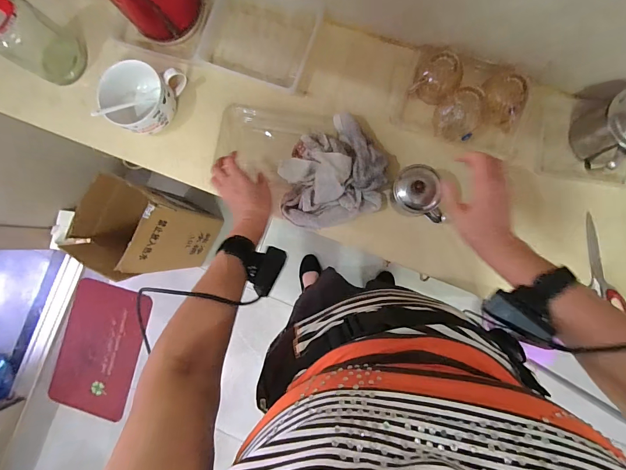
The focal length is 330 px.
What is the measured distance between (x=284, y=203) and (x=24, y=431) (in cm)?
175.6

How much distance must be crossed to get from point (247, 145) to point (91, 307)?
4.397 feet

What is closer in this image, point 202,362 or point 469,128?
point 202,362

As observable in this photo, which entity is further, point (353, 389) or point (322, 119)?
point (322, 119)

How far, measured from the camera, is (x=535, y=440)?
20.2cm

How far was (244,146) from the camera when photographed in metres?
0.665

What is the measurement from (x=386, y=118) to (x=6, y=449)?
205.8 centimetres

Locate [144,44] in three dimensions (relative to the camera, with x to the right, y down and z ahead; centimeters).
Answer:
(-36.0, -40.6, 69.5)

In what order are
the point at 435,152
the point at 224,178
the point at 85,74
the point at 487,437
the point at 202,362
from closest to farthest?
1. the point at 487,437
2. the point at 202,362
3. the point at 224,178
4. the point at 435,152
5. the point at 85,74

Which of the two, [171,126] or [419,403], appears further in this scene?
[171,126]

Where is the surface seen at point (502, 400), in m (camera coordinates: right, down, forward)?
(0.128, 0.112, 0.226)

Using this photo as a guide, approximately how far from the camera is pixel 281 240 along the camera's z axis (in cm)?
136.7

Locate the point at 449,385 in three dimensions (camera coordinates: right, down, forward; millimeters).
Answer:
(99, 108, 240)

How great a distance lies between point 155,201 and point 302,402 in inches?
37.14

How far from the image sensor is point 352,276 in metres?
1.391

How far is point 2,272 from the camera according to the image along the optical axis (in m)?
1.575

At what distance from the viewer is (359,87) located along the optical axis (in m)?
0.636

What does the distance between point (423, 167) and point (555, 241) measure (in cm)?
27.7

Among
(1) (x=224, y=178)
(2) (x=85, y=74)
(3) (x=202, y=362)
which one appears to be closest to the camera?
(3) (x=202, y=362)

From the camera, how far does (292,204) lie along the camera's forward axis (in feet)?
2.020

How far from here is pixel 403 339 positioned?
0.322 meters

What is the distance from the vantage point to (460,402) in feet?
0.740

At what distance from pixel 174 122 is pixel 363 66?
398 mm
